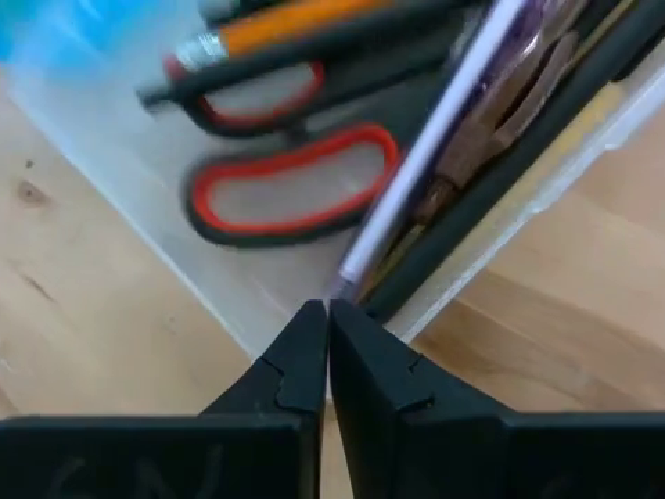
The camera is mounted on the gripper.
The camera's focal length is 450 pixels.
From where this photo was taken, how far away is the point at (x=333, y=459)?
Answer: 135 mm
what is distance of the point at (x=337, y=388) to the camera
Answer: 93 mm
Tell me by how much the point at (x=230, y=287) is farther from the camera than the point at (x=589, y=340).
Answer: 23 mm
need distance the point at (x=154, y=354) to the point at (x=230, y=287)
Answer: 36 mm
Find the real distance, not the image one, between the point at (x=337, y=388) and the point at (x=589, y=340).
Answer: 80 mm
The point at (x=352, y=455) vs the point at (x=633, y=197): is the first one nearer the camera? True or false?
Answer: true
